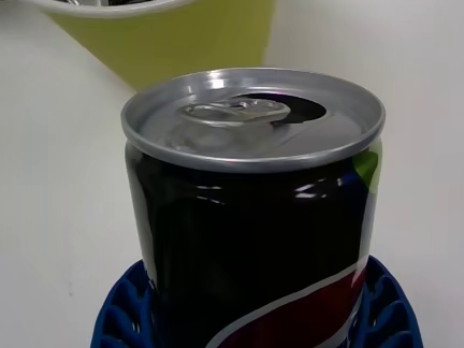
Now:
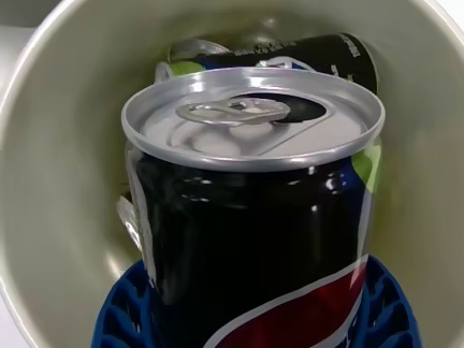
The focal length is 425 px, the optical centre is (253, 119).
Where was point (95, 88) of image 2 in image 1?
out of view
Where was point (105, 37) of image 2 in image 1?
out of view
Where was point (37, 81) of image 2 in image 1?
out of view
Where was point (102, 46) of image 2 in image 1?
out of view
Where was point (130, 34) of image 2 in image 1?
out of view
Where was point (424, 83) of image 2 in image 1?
out of view
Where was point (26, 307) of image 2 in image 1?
out of view
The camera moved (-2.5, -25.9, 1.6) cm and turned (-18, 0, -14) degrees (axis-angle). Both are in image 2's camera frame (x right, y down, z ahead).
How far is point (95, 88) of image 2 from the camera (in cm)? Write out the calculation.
Same point in image 1: out of view, so can't triangulate
Estimated depth ≈ 21.5 cm
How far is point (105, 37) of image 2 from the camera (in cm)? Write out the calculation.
Same point in image 1: out of view, so can't triangulate
Estimated depth ≈ 19.7 cm
